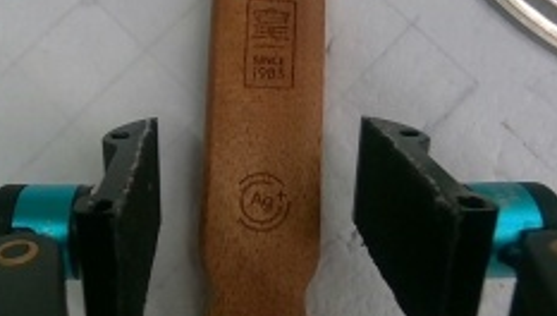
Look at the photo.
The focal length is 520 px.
Q: camera to the surface at [354, 247] distance pls
A: 11.5 centimeters.
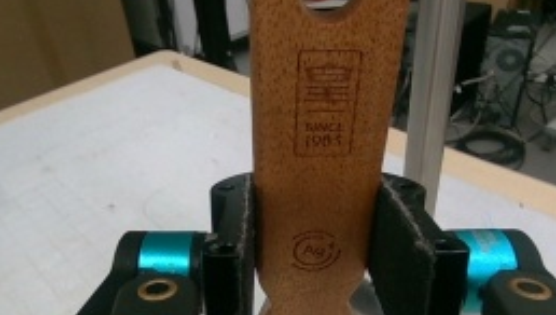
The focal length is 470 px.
Q: camera to the surface at [289, 152] distance pls
A: 8.8 centimeters.
